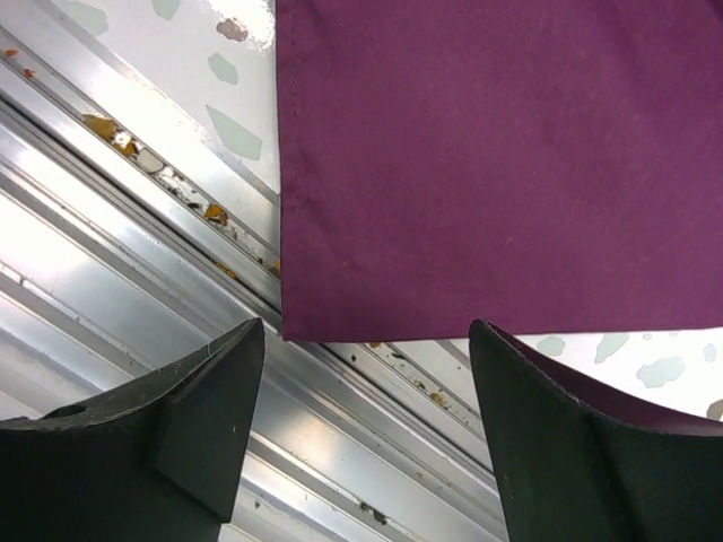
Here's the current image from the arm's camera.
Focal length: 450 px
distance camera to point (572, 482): 3.0 inches.
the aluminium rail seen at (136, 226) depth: 6.2 inches.
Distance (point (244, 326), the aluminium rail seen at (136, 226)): 2.4 inches.
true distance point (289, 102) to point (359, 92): 1.0 inches.
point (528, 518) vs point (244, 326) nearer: Point (528, 518).
